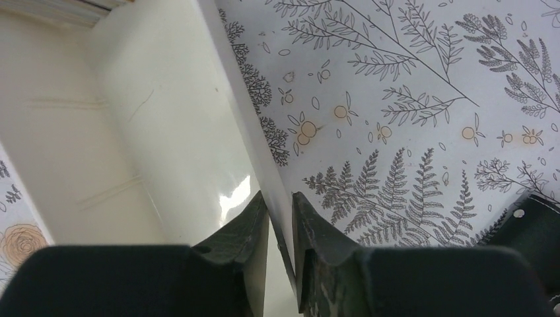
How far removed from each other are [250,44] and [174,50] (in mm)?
48

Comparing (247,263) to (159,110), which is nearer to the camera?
(247,263)

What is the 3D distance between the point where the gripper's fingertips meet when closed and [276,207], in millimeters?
17

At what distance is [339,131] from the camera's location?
0.193m

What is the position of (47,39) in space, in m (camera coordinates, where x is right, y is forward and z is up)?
(-0.135, 0.163, 0.071)

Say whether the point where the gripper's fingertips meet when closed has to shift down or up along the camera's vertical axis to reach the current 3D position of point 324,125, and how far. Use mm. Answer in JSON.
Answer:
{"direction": "up", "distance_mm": 43}

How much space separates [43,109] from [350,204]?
0.190m

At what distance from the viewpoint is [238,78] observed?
0.183 m

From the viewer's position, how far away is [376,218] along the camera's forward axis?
0.669 feet

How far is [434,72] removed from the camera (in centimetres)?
18.5

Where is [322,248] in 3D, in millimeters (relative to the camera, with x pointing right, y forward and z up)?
(10, 74, -23)

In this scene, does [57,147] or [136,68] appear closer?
[57,147]

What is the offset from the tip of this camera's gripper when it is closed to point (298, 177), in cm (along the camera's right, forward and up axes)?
(1.2, 5.0, 0.7)

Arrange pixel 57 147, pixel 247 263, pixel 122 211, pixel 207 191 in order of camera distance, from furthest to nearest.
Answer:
pixel 207 191 → pixel 122 211 → pixel 57 147 → pixel 247 263

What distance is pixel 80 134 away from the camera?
0.163 meters

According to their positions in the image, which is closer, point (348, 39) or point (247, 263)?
point (247, 263)

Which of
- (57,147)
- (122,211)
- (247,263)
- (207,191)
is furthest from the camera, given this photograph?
(207,191)

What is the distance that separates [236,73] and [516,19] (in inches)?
7.13

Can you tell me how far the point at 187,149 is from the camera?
19.2 centimetres

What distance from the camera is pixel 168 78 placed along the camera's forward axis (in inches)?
7.22

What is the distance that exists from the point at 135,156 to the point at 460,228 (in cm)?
23.5

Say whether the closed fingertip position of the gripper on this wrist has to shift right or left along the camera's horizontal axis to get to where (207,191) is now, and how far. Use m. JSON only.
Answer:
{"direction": "left", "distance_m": 0.051}

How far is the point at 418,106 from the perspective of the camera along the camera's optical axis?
189 mm

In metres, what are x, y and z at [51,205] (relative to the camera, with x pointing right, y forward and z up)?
(-0.109, 0.134, -0.021)

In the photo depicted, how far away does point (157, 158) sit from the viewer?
0.637ft

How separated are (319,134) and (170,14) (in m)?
0.122
